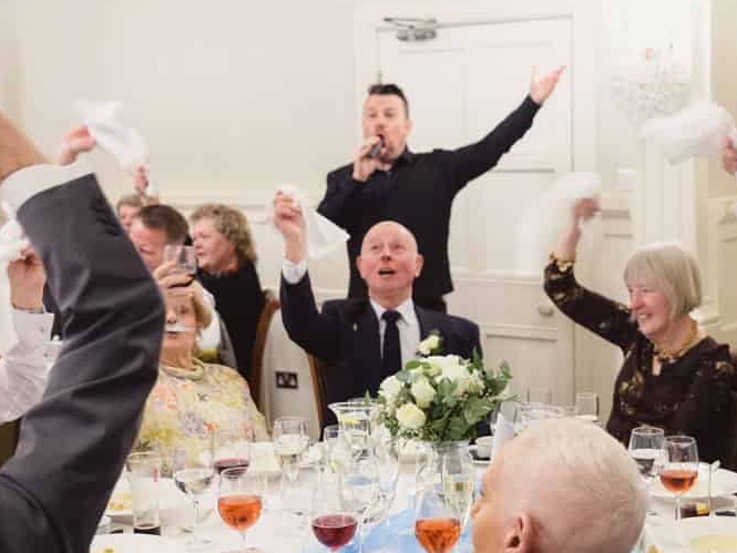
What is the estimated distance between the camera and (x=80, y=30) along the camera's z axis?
25.1ft

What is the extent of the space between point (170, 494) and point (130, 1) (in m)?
4.99

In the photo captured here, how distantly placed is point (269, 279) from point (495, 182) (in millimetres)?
1535

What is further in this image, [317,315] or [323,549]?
[317,315]

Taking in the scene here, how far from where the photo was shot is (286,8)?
661 cm

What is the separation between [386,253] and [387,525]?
1534 mm

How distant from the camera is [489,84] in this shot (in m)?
5.85

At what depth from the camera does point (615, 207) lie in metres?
5.43

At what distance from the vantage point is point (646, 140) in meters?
5.04

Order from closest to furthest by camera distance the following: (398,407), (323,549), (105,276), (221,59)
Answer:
(105,276) → (323,549) → (398,407) → (221,59)

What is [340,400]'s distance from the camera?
4.30 metres

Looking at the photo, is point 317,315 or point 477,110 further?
point 477,110

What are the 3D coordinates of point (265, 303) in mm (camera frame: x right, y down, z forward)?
(-408, 108, 5484)

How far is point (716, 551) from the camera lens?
2.37 meters

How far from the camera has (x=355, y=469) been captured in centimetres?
239

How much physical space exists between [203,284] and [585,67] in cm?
177

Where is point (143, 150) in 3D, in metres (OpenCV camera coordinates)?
(-0.40, -0.22, 2.47)

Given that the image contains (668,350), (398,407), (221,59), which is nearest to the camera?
(398,407)

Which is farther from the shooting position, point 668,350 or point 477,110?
point 477,110

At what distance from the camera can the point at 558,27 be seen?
559 cm

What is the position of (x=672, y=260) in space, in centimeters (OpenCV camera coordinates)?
(81, -4, 361)

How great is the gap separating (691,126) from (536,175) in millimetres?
2340

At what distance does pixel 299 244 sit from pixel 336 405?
3.64ft
